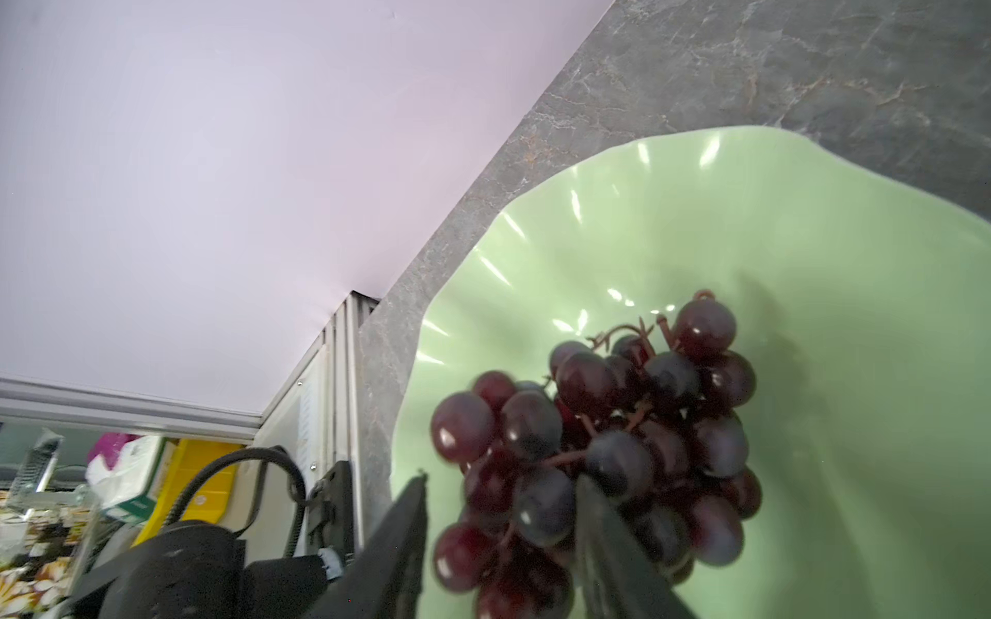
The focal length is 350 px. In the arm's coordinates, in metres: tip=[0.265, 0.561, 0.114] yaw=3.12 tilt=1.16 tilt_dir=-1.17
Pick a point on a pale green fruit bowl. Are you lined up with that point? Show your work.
Pale green fruit bowl: at (848, 265)
Going straight down, the gripper lands at: (496, 496)
Offset right in the image ≈ 0.090 m
Offset up in the image ≈ 0.049 m
Image right, in the arm's axes = (cos(yaw), sin(yaw)) = (cos(3.12), sin(3.12)) = (-1.000, 0.022)
Image up, in the arm's axes = (-sin(yaw), cos(yaw)) = (-0.022, -1.000)
Move = offset right × image right + offset up × image up = 0.090 × (-1.000, 0.022) + 0.049 × (-0.022, -1.000) = (-0.091, -0.047) m
Target = tip + move = (0.265, 0.561) + (-0.091, -0.047) = (0.174, 0.514) m
Distance to move = √((-0.091)² + (-0.047)²) = 0.102 m
Lined up (within 0.02 m)? 0.102 ≥ 0.02, so no
